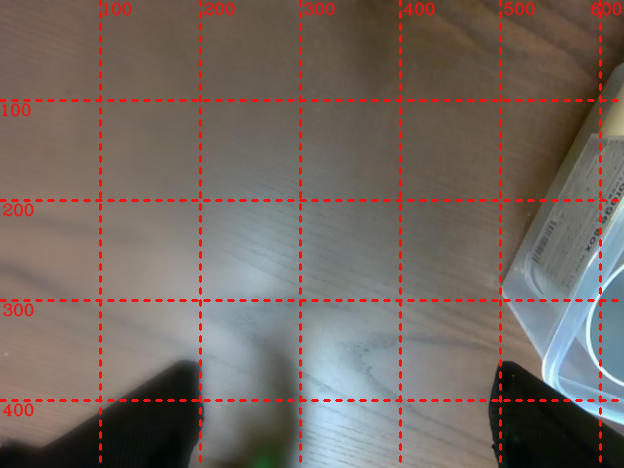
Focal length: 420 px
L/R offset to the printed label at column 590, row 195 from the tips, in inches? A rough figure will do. Right 5 inches.
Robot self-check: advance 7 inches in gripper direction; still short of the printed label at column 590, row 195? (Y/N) N.
